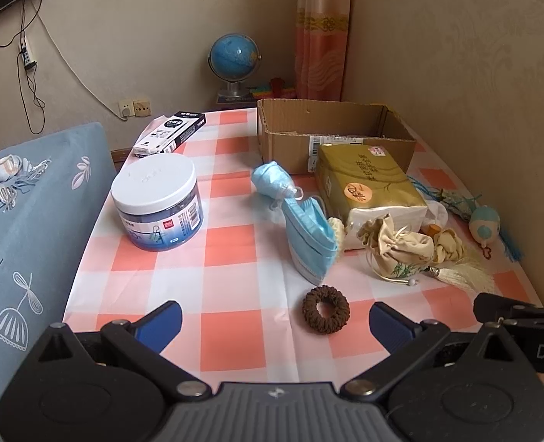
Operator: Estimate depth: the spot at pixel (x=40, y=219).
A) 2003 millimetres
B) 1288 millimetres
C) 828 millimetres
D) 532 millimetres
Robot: D
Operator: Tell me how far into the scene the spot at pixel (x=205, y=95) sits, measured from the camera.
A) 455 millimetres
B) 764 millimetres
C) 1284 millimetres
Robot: C
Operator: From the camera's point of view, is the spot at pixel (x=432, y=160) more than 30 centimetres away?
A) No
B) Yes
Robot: B
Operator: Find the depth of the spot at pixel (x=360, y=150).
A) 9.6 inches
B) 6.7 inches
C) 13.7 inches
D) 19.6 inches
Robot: C
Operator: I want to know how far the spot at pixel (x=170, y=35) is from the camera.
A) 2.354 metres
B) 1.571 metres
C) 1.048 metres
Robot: C
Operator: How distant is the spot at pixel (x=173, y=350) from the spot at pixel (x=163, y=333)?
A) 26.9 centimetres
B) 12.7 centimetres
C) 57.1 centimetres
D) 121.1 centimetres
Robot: B
